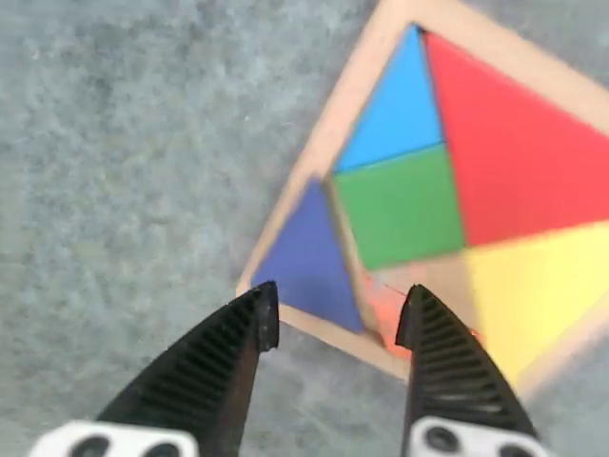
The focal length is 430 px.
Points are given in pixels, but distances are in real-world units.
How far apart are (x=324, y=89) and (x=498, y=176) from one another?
0.065 metres

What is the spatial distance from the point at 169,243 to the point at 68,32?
8.0 centimetres

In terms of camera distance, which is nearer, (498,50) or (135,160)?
(498,50)

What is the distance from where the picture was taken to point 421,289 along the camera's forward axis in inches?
4.91

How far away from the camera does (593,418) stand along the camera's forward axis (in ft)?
0.678

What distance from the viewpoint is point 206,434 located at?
0.255 ft

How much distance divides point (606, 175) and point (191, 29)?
141mm

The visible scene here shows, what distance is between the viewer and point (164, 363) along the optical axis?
0.093 meters

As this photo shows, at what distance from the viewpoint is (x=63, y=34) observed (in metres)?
0.137

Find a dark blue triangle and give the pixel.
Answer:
(304, 262)

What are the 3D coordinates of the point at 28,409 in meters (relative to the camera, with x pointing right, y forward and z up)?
(-0.140, 0.222, -0.096)

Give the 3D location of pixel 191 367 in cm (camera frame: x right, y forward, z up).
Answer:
(-2.3, 9.3, -3.1)

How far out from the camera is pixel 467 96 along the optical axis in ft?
0.441

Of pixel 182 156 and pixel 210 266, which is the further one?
pixel 210 266

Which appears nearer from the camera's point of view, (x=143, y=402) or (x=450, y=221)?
(x=143, y=402)

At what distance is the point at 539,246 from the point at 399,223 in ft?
0.165

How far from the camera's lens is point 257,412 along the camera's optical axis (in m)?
0.217

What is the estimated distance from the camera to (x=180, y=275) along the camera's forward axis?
0.589 ft
